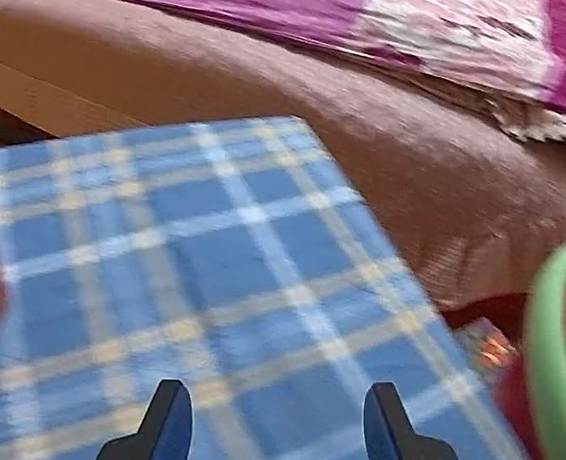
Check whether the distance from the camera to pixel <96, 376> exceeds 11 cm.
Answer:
Yes.
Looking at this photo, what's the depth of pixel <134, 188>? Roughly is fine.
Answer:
32 cm.
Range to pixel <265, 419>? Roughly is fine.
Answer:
22 cm.
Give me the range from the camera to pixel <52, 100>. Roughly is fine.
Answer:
95 cm.
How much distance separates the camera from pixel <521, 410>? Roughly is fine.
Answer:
25 cm.
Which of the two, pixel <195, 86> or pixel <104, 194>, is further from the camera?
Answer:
Pixel <195, 86>.
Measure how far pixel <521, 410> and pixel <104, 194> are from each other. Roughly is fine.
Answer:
28 cm.
